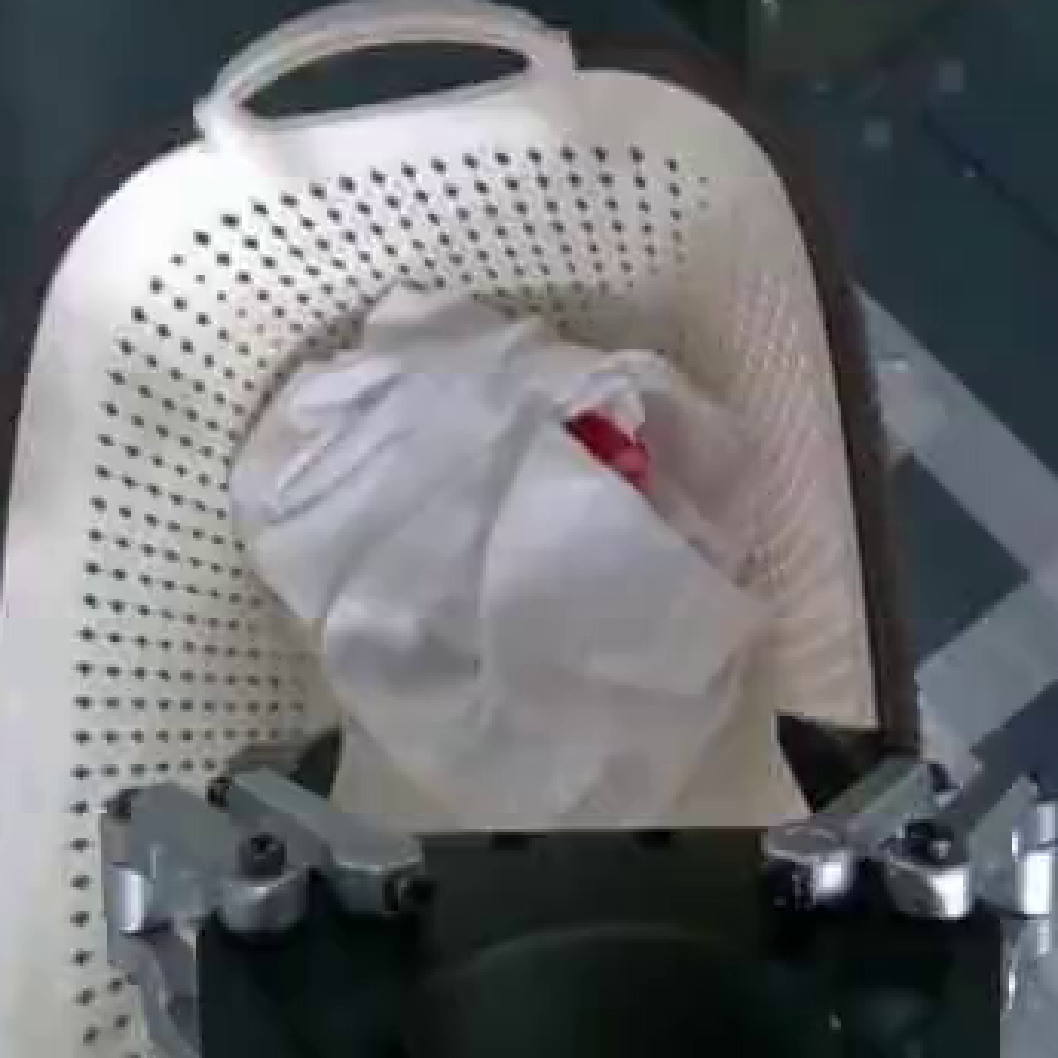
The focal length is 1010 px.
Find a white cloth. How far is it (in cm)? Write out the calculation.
Location: (527, 610)
Edges: (313, 363), (713, 732)
Size in the image = sqrt((713 - 313)^2 + (732 - 363)^2) = 544 px
Physical size ≈ 24.2 cm
Depth = focal length * physical size / size in the image = 1010 * 24.2 / 544 = 44.9 cm
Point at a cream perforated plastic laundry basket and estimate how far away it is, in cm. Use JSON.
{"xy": [561, 188], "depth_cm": 39.3}
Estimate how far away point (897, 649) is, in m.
0.260
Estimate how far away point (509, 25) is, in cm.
31.5
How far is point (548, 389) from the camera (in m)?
0.437
